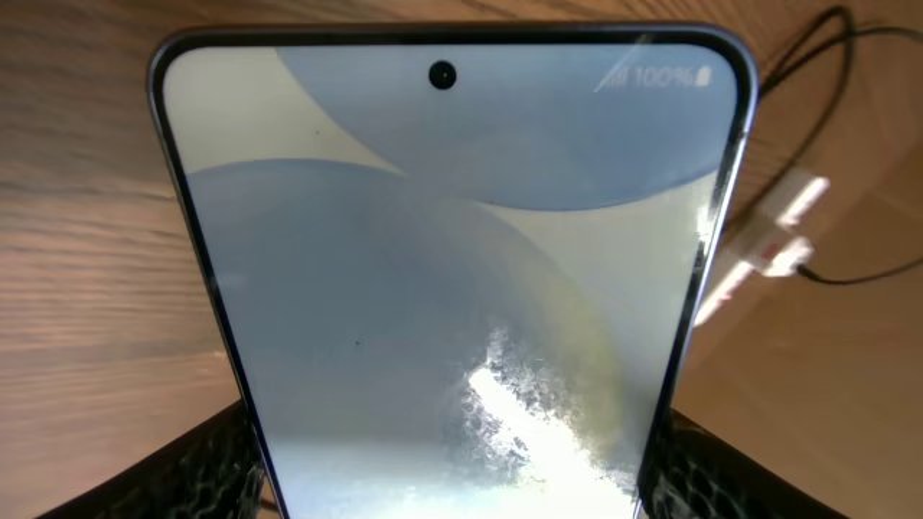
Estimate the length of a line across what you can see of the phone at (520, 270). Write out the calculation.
True span ≈ 7.5 cm
Opposite edges: (202, 270), (705, 270)
Span in pixels = 705 - 202 = 503 px
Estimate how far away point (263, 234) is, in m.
0.067
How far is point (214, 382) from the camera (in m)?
0.220
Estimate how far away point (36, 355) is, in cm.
16.4
